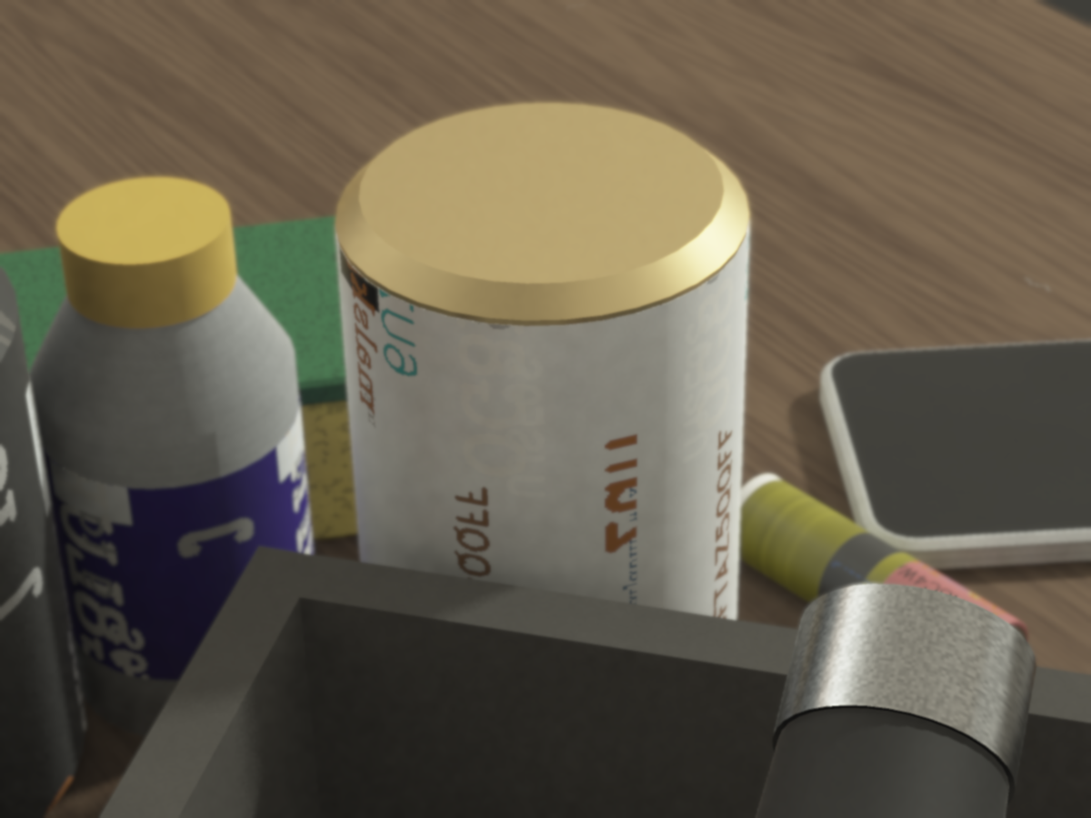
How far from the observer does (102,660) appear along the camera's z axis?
0.461 metres

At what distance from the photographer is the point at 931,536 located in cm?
50.0

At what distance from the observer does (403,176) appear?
39.5 centimetres

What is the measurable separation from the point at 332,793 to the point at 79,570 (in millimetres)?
76

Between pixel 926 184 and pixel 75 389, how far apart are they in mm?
279

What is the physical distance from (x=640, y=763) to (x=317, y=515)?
0.146 metres

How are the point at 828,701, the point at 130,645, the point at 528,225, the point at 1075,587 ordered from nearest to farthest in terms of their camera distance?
the point at 828,701 < the point at 528,225 < the point at 130,645 < the point at 1075,587

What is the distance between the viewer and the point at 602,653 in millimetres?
372

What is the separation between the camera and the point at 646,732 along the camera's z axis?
37.9cm

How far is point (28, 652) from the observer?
424 millimetres

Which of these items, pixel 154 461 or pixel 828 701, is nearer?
pixel 828 701

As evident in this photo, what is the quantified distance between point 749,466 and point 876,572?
0.065 meters

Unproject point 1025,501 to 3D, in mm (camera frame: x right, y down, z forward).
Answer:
(99, 19, 510)

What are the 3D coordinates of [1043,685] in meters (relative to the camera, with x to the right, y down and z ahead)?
(0.073, 0.041, 0.362)

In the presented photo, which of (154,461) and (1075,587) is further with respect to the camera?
(1075,587)

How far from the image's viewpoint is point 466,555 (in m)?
0.395

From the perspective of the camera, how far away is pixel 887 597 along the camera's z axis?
0.299m
